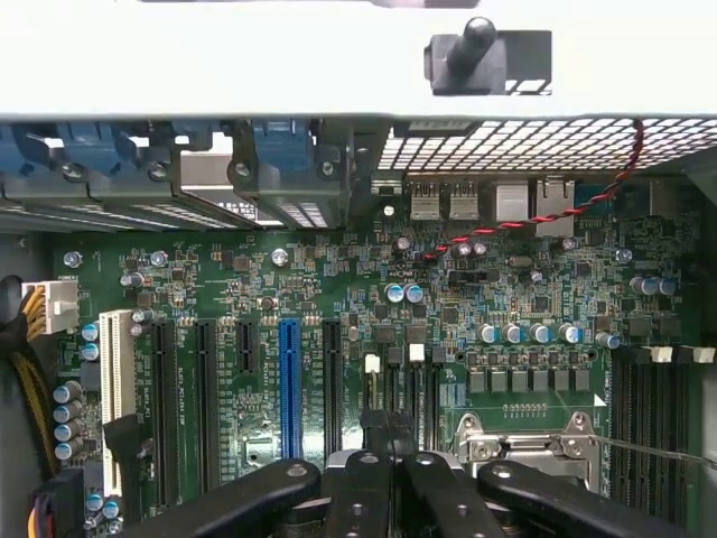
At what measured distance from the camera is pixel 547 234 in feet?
0.622

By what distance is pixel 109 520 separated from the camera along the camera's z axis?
0.218 meters

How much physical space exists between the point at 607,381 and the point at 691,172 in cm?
10.8

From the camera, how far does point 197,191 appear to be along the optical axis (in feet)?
0.366

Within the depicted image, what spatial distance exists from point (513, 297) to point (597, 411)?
7.3 centimetres

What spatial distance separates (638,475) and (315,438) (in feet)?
0.538

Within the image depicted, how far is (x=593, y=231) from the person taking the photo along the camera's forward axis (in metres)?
0.219

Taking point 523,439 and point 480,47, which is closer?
point 480,47

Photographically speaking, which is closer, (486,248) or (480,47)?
(480,47)

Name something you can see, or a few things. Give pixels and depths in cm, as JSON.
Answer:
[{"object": "ram", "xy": [374, 390], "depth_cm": 20.6}, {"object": "processor socket", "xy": [528, 448], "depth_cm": 21.7}]

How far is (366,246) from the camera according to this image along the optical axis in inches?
8.57

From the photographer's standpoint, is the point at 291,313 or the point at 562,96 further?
the point at 291,313

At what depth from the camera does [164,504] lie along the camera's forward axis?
210mm

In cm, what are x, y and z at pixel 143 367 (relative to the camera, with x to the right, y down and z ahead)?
(-10.6, 4.6, 21.7)

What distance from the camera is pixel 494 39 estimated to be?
0.063 meters

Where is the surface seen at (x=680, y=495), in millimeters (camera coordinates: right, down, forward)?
(165, 113, 222)

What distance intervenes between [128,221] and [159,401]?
0.093m

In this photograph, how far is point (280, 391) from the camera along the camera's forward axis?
213 mm
